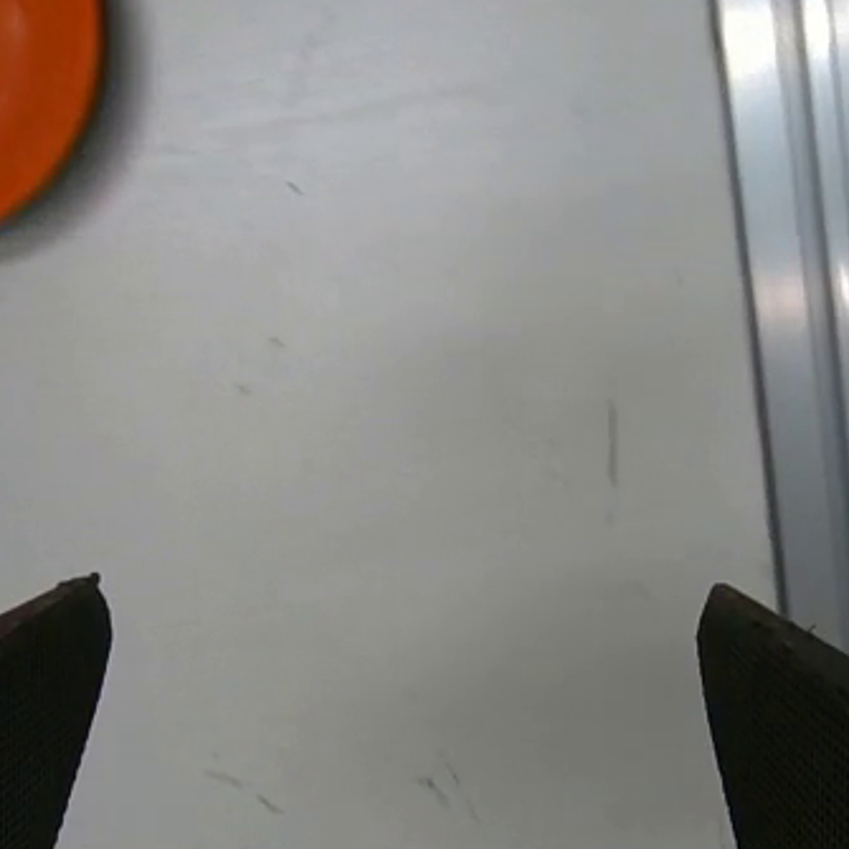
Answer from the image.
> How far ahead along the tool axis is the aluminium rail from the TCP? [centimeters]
22.3 centimetres
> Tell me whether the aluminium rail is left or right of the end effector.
Right
